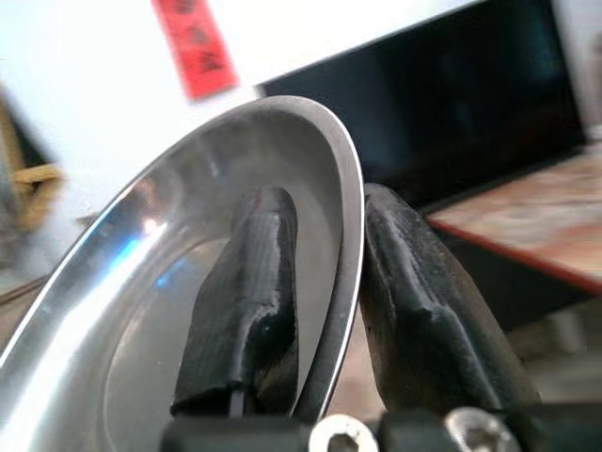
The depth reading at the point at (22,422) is 175 mm.
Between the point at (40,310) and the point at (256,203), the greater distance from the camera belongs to the point at (40,310).
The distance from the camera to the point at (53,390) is 185 mm.
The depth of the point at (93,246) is 213 mm.
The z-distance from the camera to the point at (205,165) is 197 mm.
